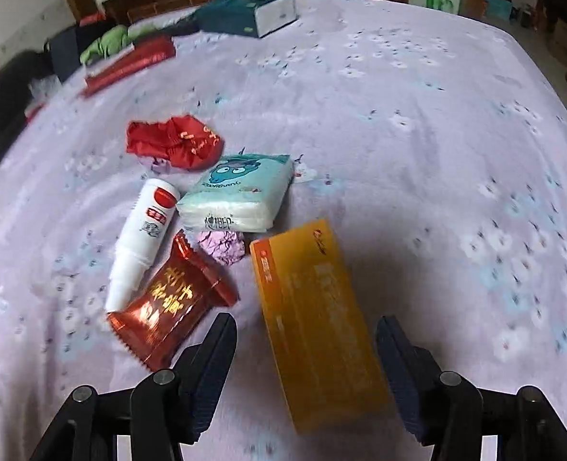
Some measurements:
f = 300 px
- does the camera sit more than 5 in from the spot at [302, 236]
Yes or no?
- Yes.
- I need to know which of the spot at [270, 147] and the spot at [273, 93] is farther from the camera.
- The spot at [273, 93].
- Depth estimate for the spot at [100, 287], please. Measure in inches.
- 7.5 in.
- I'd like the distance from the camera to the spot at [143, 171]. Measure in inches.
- 9.6 in.
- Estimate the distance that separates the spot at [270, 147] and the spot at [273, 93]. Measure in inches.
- 3.2 in.
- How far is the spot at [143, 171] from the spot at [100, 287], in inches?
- 4.3 in.
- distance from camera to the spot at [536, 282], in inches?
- 5.6 in.
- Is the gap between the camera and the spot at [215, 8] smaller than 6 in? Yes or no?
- No.
